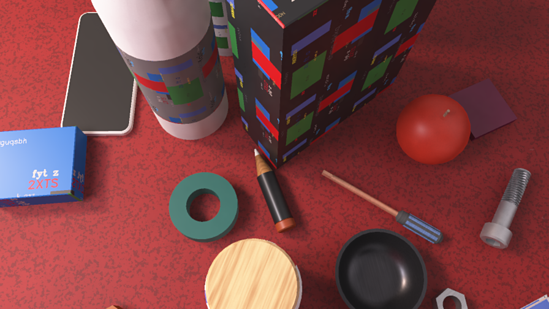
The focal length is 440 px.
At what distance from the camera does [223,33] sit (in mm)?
453

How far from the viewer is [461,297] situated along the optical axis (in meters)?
0.39

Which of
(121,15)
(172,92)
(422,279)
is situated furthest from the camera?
(422,279)

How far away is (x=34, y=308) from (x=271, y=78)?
0.30m

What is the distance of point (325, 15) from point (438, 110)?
0.659ft

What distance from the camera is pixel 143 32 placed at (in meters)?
0.29

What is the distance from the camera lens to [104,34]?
1.611ft

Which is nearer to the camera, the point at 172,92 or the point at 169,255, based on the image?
the point at 172,92

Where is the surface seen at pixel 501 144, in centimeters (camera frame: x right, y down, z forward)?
(23.5, -1.0, 46.0)

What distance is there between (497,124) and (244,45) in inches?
11.78

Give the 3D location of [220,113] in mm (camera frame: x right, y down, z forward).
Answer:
(-54, -41, 442)

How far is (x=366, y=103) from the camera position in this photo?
1.548 feet

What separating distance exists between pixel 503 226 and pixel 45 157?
0.43m

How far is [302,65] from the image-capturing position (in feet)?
0.93

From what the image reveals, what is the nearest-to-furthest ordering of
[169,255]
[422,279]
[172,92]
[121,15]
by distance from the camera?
[121,15] → [172,92] → [422,279] → [169,255]

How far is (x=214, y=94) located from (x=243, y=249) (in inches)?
5.96

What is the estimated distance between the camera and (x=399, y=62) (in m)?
0.43

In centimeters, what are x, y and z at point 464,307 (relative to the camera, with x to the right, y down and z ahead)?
(16.7, 13.4, 39.1)

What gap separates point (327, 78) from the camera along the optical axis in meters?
0.33

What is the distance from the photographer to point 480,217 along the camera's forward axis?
433 mm

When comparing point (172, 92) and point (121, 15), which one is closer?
point (121, 15)

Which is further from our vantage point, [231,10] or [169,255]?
[169,255]

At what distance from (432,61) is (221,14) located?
0.782ft
